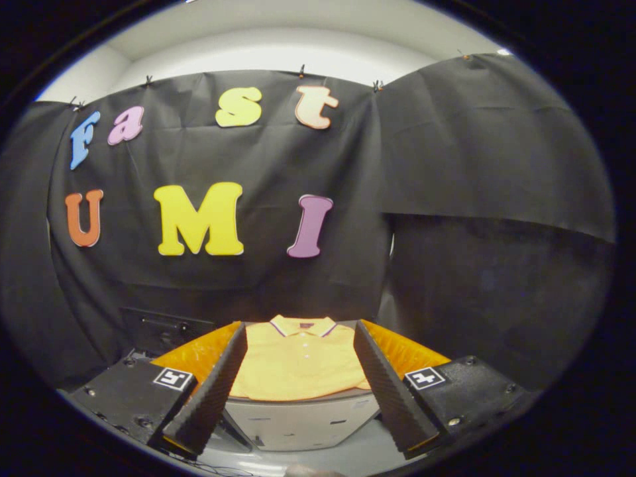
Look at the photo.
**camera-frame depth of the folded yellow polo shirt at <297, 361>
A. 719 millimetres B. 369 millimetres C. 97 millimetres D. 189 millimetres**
B

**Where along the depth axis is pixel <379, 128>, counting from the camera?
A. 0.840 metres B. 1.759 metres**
A

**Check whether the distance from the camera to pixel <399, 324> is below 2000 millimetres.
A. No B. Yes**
B

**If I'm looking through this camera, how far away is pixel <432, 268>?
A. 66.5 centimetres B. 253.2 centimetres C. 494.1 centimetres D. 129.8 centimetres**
A

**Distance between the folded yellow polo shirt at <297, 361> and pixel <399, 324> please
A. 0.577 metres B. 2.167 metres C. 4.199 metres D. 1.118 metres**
A

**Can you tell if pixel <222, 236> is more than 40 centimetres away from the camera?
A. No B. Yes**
B

